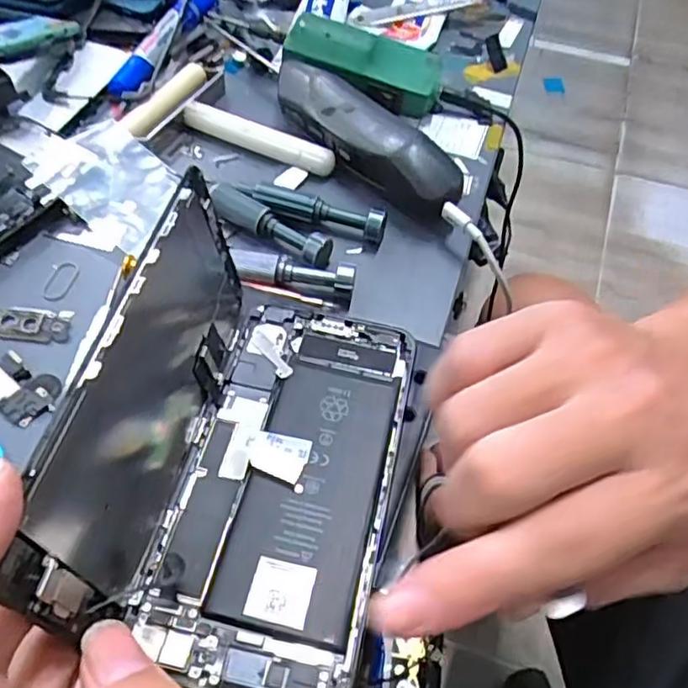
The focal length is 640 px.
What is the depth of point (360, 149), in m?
0.353
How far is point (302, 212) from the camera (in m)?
0.337
